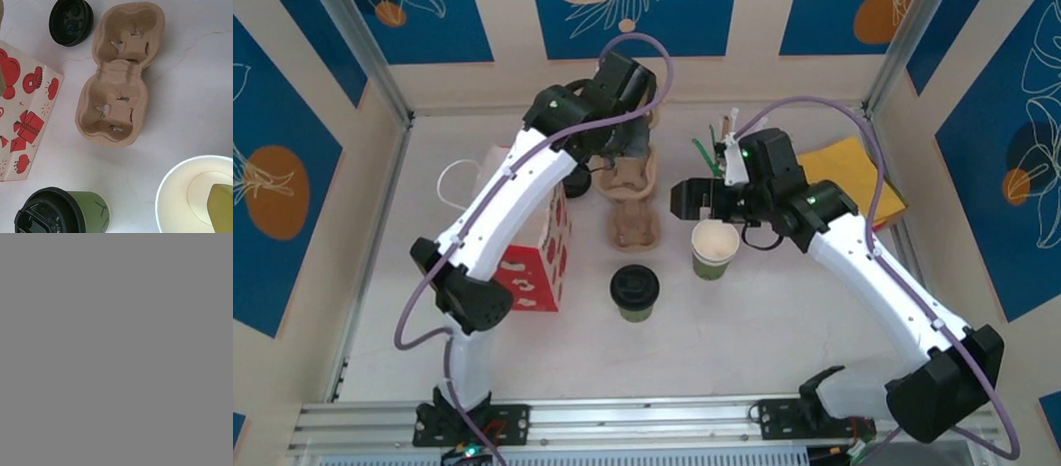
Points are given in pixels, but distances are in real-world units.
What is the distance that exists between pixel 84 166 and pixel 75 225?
139mm

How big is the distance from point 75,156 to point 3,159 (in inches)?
4.59

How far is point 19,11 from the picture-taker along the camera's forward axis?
52.4cm

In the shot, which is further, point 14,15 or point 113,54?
point 14,15

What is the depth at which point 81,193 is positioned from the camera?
297 millimetres

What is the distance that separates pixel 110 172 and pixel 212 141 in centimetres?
14.9

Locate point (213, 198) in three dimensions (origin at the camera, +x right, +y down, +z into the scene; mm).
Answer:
(39, 33, 95)

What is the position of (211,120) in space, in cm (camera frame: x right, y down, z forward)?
(12.4, 0.5, 30.8)

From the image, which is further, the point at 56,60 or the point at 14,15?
the point at 14,15

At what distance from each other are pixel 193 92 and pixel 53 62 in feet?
0.90

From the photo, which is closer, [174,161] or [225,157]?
[225,157]

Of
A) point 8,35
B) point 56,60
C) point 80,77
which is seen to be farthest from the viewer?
point 8,35

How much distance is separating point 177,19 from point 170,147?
0.20 m

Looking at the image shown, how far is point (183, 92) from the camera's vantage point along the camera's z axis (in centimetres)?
33.1

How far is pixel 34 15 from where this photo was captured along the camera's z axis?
49.9cm

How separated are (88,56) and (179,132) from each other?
21.0cm

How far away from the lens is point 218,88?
1.029 feet

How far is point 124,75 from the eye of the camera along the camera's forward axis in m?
0.32

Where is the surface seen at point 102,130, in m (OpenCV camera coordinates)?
(-0.021, 0.021, 0.329)

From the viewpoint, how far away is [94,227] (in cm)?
26.5

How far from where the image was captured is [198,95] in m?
0.32

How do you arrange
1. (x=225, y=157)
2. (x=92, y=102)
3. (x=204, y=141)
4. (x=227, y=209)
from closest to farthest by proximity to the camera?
(x=227, y=209)
(x=225, y=157)
(x=204, y=141)
(x=92, y=102)

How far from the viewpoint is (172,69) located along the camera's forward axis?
34.4 cm
